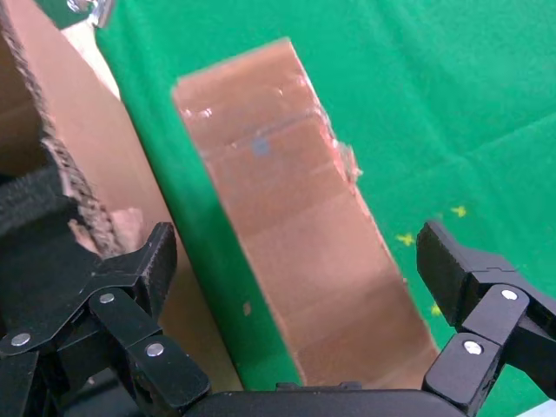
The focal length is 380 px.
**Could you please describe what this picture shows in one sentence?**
A black two-fingered gripper is positioned over a brown, taped cardboard object on a green cloth, with an open cardboard box on the left.

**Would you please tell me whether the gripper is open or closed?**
The gripper is open.

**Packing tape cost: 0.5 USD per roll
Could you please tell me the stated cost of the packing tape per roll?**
0.5 USD per roll

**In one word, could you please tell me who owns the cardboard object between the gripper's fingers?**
Unknown

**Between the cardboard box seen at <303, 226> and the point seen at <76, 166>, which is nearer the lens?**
The cardboard box

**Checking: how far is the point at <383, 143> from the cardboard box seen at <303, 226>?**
27.9 centimetres

